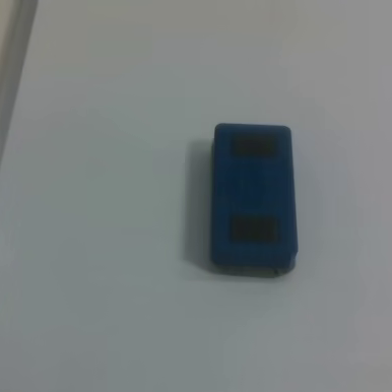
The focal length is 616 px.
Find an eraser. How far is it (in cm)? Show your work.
Position in the image: (254, 198)
Endpoints: (210, 198), (294, 199)
Size in the image = √((294 - 210)² + (199 - 198)²) = 84 px
Actual size ≈ 5.7 cm
Distance from the camera = focal length × actual size / size in the image = 616 × 5.7 / 84 = 41.8 cm
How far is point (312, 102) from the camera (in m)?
0.487
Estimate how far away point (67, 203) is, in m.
0.448
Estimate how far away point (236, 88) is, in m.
0.495
